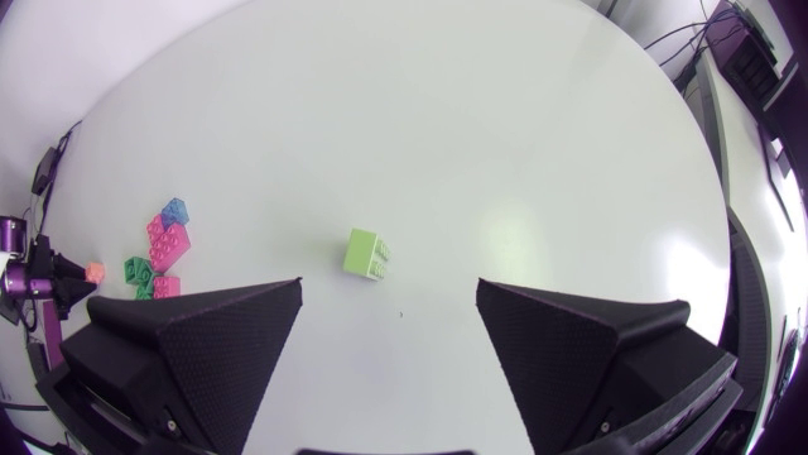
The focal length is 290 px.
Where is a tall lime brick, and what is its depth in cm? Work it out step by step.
Position in the image: (366, 253)
Edges: (361, 275), (372, 232)
Size in the image = sqrt((372 - 361)^2 + (275 - 232)^2) = 44 px
Physical size: about 3.1 cm
Depth = focal length * physical size / size in the image = 290 * 3.1 / 44 = 20.4 cm
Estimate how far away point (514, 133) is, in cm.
28.2
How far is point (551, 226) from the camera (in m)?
0.251
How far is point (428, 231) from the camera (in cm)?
26.2
